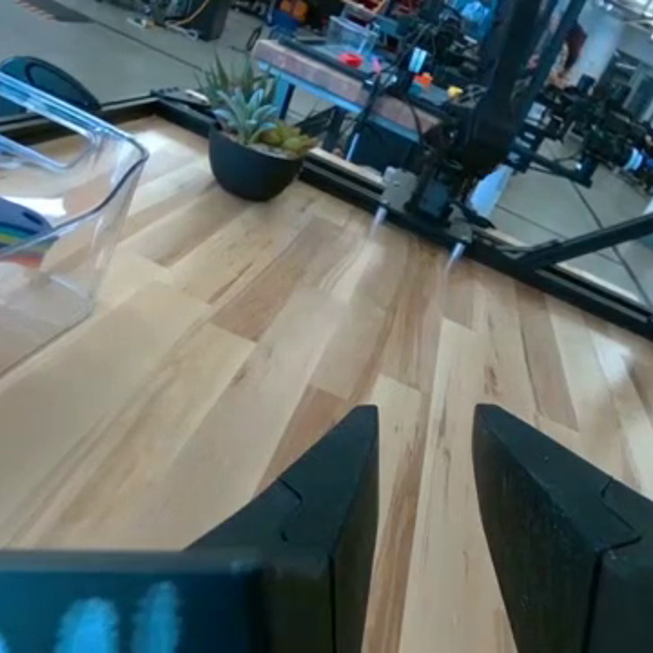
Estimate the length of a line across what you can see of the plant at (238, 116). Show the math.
Physical span ≈ 5.8 cm
Opposite edges: (216, 116), (274, 116)
Span in the image = 274 - 216 = 58 px
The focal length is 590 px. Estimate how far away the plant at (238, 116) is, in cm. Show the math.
Distance = focal length * physical span / span in the image = 590 * 5.8 / 58 = 59.0 cm
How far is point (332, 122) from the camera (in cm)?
191.5
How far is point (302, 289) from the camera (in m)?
0.510
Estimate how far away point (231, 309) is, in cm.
43.7
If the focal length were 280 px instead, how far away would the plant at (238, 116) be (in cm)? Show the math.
Distance = focal length * physical span / span in the image = 280 * 5.8 / 58 = 28.0 cm
